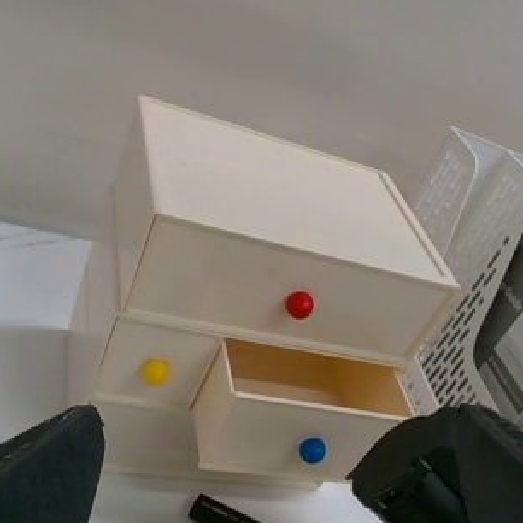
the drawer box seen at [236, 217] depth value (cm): 42.0
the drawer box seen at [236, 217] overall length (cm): 25.9
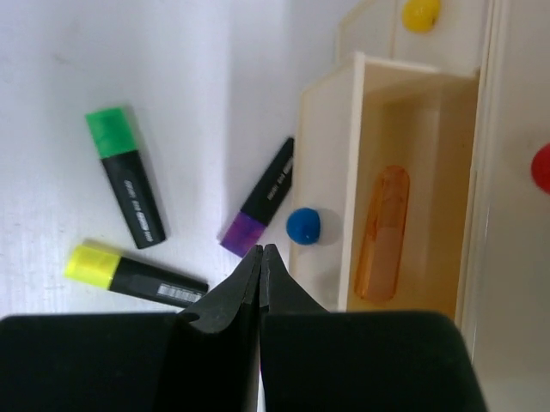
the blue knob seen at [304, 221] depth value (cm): 16.7
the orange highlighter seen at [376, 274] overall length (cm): 8.4
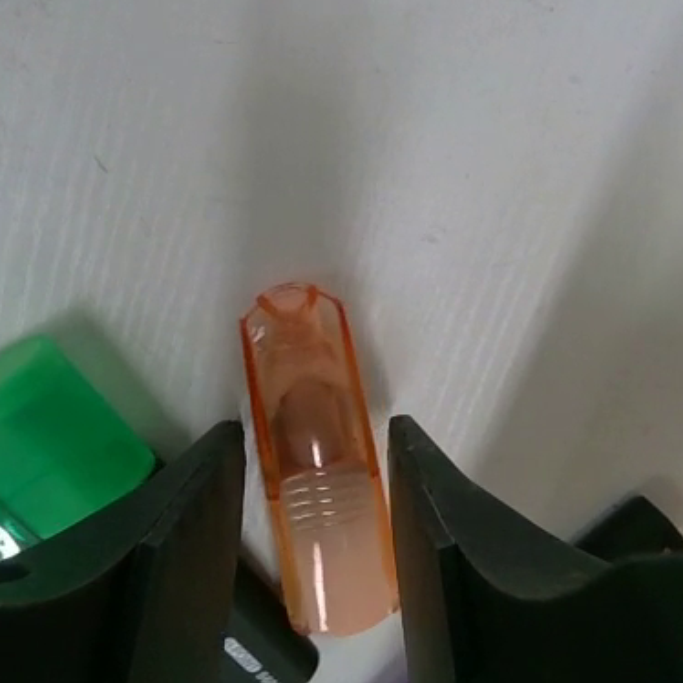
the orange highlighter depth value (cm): 13.5
